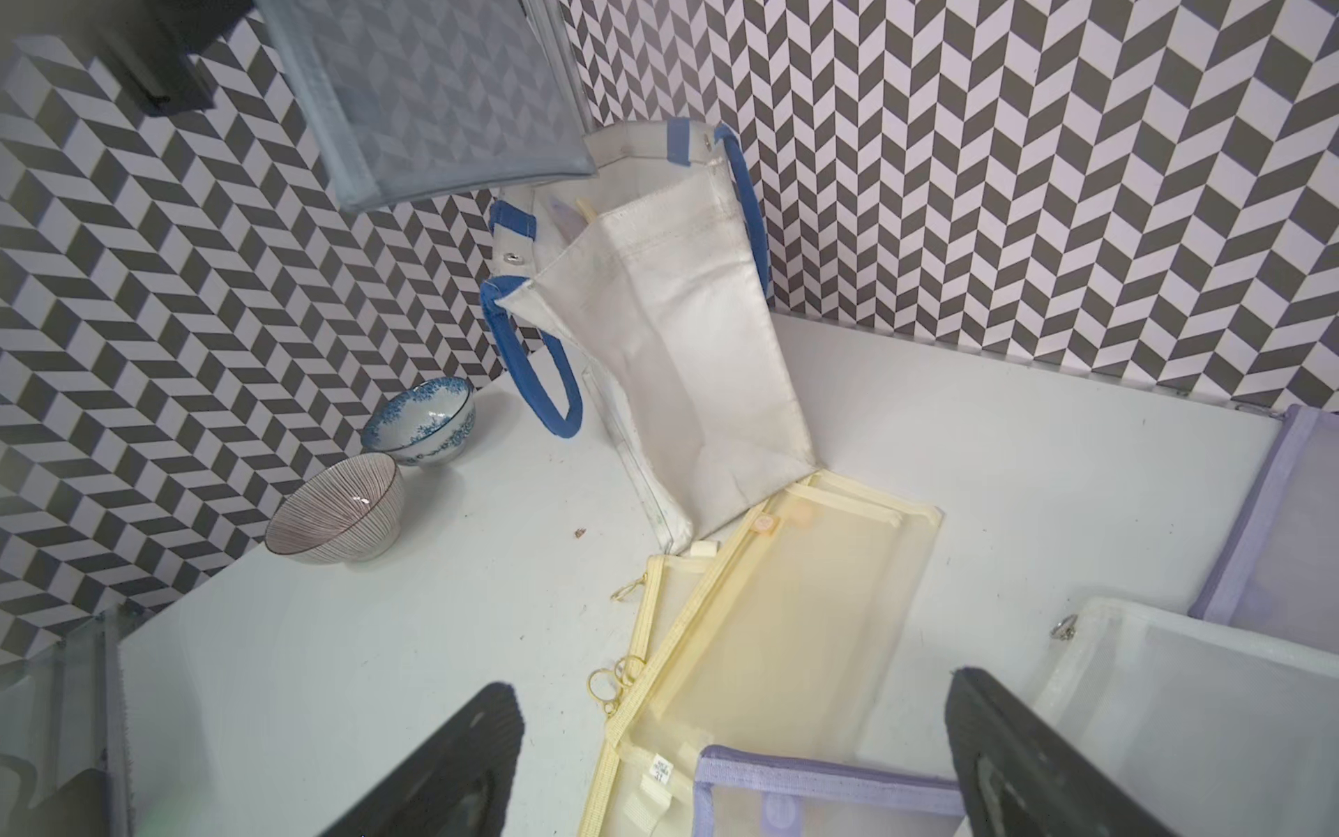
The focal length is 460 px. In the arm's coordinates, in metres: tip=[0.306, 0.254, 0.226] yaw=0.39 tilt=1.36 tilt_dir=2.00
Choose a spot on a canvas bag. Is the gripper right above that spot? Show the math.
Canvas bag: at (674, 364)
Where the gripper would land: below the picture
Offset right in the picture ≈ -0.034 m
Offset up in the picture ≈ 0.236 m
Picture right, in the arm's axes = (cos(yaw), sin(yaw)) = (cos(0.39), sin(0.39)) = (0.925, 0.380)
Picture up, in the arm's axes = (-sin(yaw), cos(yaw)) = (-0.380, 0.925)
Move = offset right * picture right + offset up * picture up = -0.034 * (0.925, 0.380) + 0.236 * (-0.380, 0.925) = (-0.121, 0.205) m
Goal = tip + move = (0.306, 0.254) + (-0.121, 0.205) = (0.185, 0.459) m
Length of the move = sqrt((-0.121)^2 + 0.205^2) = 0.238 m
Lined up (within 0.02 m)? 0.238 >= 0.02, so no
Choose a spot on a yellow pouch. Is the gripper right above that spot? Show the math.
Yellow pouch: at (796, 615)
Where the gripper would land: below the picture
Offset right in the picture ≈ 0.028 m
Offset up in the picture ≈ 0.139 m
Picture right, in the arm's axes = (cos(yaw), sin(yaw)) = (cos(0.39), sin(0.39)) = (0.925, 0.380)
Picture up, in the arm's axes = (-sin(yaw), cos(yaw)) = (-0.380, 0.925)
Move = offset right * picture right + offset up * picture up = 0.028 * (0.925, 0.380) + 0.139 * (-0.380, 0.925) = (-0.027, 0.139) m
Goal = tip + move = (0.306, 0.254) + (-0.027, 0.139) = (0.279, 0.393) m
Length of the move = sqrt((-0.027)^2 + 0.139^2) = 0.142 m
Lined up (within 0.02 m)? 0.142 >= 0.02, so no
